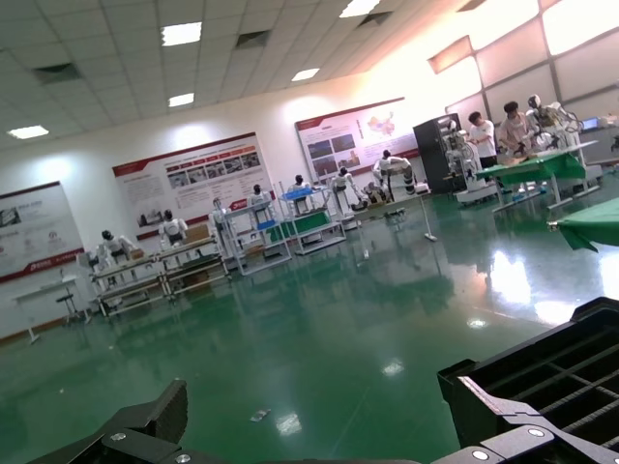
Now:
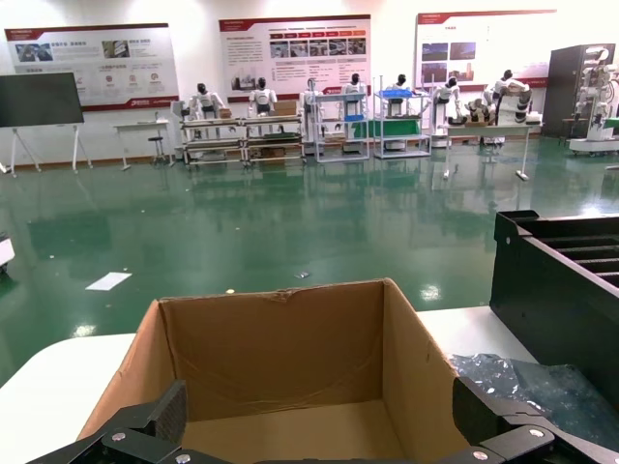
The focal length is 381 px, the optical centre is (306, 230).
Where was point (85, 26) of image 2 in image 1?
out of view
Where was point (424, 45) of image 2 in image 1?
[309, 146]
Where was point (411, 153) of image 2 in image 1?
[328, 241]
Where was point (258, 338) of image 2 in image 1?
out of view
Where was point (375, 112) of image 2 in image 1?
[284, 214]
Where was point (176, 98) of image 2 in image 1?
[81, 250]
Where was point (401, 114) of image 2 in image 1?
[309, 210]
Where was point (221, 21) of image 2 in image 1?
[114, 168]
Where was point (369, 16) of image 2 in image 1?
[255, 133]
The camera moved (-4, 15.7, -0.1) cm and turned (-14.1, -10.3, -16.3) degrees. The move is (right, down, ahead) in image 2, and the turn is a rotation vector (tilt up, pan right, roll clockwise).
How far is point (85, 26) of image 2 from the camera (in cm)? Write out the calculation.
Match in image 1: out of view, so can't triangulate
Depth: about 592.0 cm
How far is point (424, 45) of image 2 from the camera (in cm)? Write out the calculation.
Match in image 1: (309, 146)
Lens distortion: small
With the camera's turn undone = (309, 146) rotated by (14.1, 10.3, 16.3) degrees = (422, 53)
Parallax in y = 53 - 45 = 8 px, too small to triangulate
Depth: about 625.1 cm
